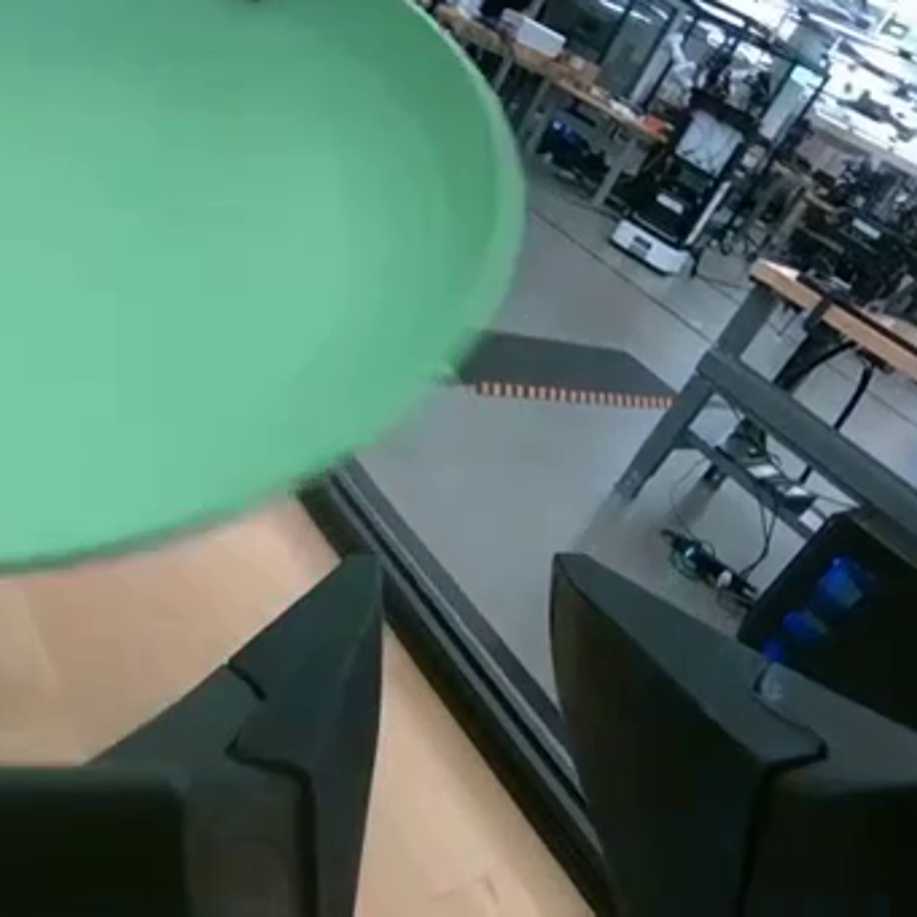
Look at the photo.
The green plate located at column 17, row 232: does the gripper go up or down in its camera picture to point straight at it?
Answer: Up
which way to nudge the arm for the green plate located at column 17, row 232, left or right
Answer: Left
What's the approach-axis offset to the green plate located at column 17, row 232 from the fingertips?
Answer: 147 mm
